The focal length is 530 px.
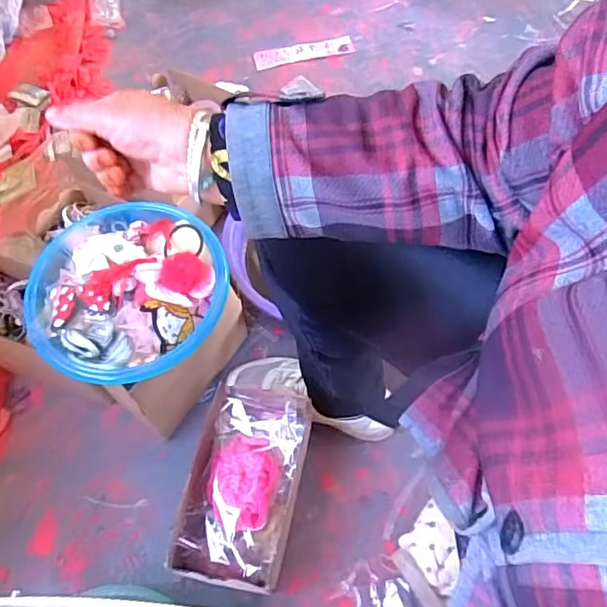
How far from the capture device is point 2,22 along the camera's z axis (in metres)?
1.197

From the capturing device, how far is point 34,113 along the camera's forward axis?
108.3 cm

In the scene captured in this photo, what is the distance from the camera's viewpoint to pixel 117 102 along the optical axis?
13.45 inches

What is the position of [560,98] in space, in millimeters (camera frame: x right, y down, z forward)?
(124, -102, 250)

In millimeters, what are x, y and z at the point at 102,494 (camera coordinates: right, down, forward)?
(-278, 251, 753)

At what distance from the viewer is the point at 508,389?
0.283 metres

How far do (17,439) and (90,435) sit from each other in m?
0.113

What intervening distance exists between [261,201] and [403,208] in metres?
0.095

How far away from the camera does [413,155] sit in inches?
12.73

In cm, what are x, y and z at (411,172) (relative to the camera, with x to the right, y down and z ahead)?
(6.8, -8.6, 32.8)

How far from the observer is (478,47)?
3.868ft

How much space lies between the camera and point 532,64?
0.989 feet

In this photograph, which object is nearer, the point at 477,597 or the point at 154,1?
the point at 477,597

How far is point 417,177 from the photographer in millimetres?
330

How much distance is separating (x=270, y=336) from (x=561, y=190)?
2.081ft

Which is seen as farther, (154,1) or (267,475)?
(154,1)

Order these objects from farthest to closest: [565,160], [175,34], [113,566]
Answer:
1. [175,34]
2. [113,566]
3. [565,160]

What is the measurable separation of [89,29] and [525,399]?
54.81 inches

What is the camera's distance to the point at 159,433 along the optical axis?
78.0cm

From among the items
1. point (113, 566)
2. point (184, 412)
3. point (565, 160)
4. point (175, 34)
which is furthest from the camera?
point (175, 34)

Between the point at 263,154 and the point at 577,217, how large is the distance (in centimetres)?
18.5

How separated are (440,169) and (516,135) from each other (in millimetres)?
49

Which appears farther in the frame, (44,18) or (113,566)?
(44,18)
